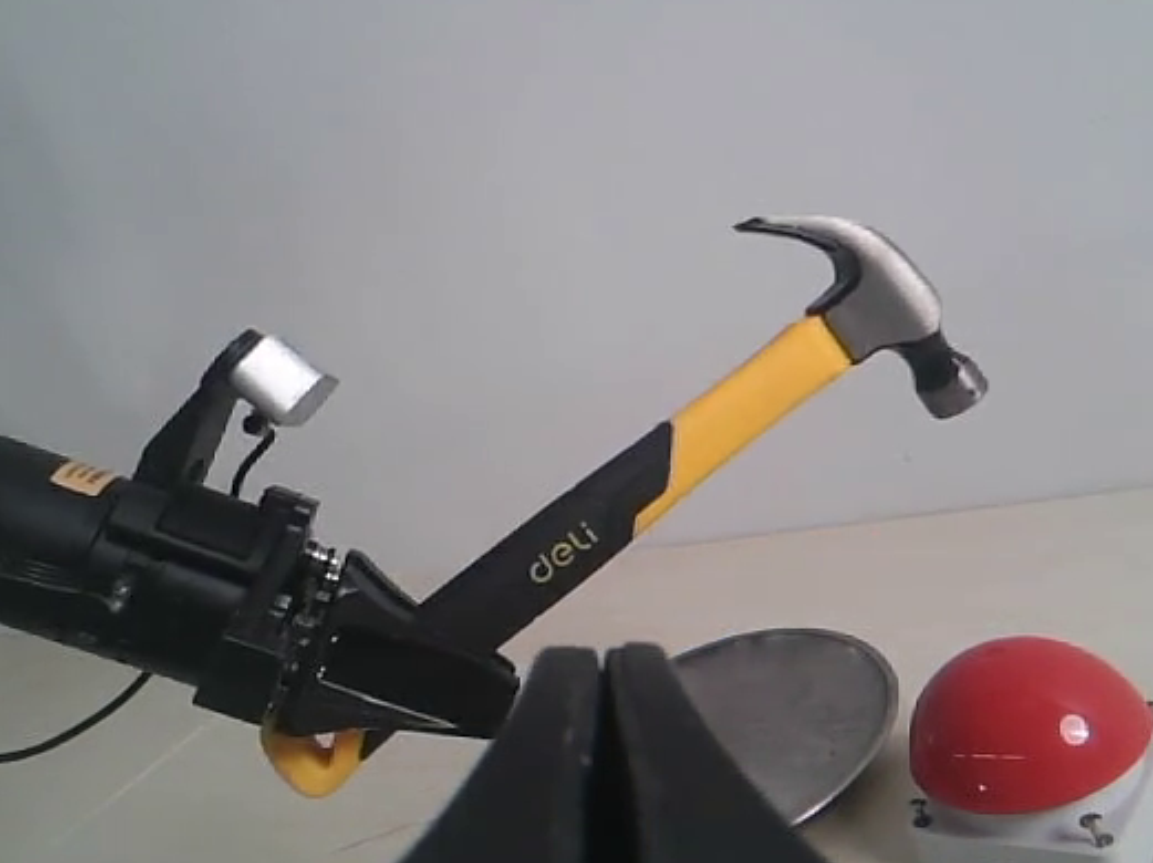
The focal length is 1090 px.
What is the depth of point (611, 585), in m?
0.909
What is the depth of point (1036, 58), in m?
0.617
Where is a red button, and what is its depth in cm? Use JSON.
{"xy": [1027, 724], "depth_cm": 41.6}
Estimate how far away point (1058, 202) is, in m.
0.646
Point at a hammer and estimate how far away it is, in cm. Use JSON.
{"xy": [729, 419], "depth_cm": 42.2}
